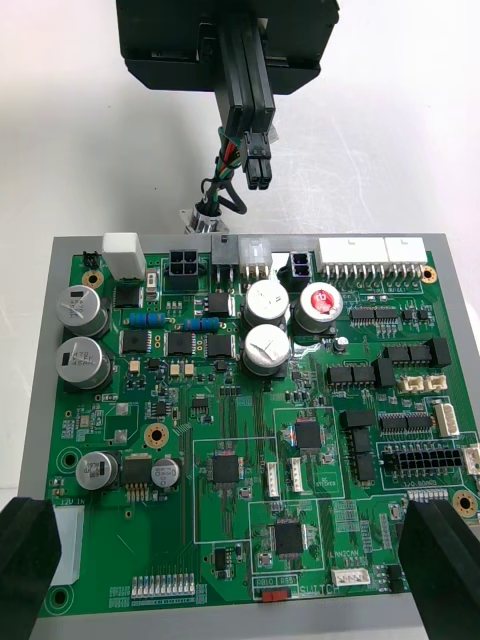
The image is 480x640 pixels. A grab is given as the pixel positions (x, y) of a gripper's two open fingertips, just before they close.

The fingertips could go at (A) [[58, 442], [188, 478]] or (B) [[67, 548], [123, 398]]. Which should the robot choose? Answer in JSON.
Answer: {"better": "B", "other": "blocked"}

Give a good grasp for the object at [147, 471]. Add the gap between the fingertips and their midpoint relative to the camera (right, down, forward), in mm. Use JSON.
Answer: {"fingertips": [[60, 512], [165, 421]], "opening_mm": 48, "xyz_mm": [-44, 54, 146]}

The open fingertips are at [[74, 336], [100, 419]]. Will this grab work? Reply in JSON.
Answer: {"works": false, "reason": "blocked"}

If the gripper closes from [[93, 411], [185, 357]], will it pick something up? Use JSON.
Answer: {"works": false, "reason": "slips"}

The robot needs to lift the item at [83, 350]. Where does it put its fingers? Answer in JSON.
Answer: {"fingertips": [[20, 364], [154, 376]]}

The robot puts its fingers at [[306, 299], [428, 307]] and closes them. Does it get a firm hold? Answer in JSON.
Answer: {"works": false, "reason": "finger_hits_object"}

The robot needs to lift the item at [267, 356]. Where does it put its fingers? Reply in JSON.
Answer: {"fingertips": [[218, 295], [341, 363]]}

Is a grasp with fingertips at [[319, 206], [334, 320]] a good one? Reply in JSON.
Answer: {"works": false, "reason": "slips"}

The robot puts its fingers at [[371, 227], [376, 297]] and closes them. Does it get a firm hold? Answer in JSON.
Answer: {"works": true}

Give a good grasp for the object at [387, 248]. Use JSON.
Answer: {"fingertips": [[362, 223], [374, 303]]}

